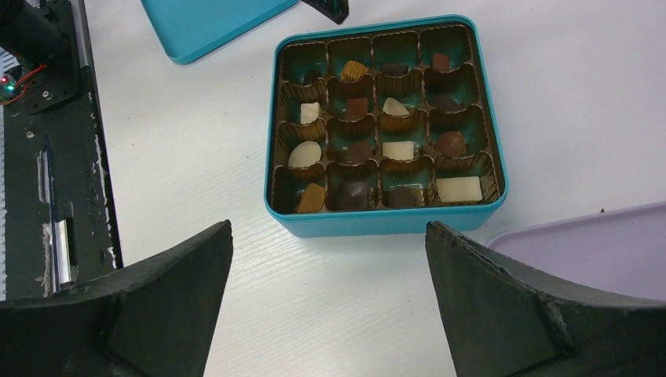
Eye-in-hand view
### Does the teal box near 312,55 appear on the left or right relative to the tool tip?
left

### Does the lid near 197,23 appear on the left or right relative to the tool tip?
left

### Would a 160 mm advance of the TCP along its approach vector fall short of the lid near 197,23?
Yes

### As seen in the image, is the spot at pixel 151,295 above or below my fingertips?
Below

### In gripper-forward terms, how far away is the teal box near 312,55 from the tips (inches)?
9.1

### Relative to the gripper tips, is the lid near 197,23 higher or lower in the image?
Higher

